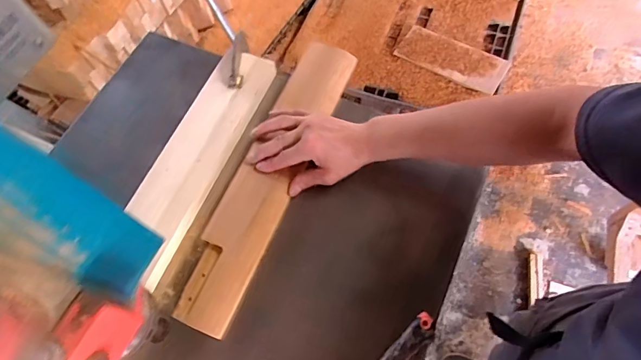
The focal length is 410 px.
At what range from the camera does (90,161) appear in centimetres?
65.1

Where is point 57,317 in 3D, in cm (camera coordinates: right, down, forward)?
(-13.1, 6.9, 20.6)

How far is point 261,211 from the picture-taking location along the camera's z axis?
54.8cm

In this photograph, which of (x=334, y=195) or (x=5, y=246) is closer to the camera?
(x=5, y=246)

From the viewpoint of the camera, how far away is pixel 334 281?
1.739 feet

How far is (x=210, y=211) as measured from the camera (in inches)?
21.93

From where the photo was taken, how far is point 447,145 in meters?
0.50

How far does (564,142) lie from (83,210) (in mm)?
447

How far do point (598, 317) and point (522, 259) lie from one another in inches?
44.34

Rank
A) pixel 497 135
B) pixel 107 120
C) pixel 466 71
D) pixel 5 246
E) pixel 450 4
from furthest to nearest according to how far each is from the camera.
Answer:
pixel 450 4 → pixel 466 71 → pixel 107 120 → pixel 497 135 → pixel 5 246

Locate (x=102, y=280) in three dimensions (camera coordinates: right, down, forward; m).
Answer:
(-0.127, 0.058, 0.240)

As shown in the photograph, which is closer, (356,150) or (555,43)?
(356,150)

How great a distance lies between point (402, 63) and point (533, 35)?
2.240 ft

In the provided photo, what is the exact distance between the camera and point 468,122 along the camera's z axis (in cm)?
48.0

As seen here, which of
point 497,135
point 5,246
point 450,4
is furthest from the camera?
point 450,4

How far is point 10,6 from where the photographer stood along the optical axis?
1.054 ft

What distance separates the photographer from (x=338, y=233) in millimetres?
548

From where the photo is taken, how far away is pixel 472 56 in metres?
1.55

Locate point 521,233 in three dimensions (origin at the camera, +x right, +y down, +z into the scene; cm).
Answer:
(70.3, 18.8, 143.7)

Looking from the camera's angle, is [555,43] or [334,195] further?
[555,43]

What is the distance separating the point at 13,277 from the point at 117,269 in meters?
0.07

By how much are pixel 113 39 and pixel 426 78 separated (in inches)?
41.25

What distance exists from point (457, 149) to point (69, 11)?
109.3cm
